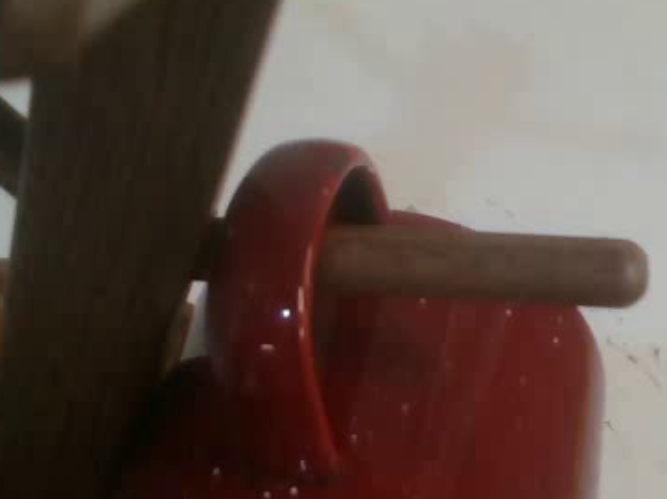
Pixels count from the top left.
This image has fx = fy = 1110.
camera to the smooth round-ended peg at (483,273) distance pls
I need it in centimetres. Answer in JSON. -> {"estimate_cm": 14.8}
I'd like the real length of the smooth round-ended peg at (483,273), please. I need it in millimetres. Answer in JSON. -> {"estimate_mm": 43}
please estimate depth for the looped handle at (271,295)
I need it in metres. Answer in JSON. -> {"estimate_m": 0.147}
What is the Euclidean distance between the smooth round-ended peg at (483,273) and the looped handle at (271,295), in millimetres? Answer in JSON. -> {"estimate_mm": 28}
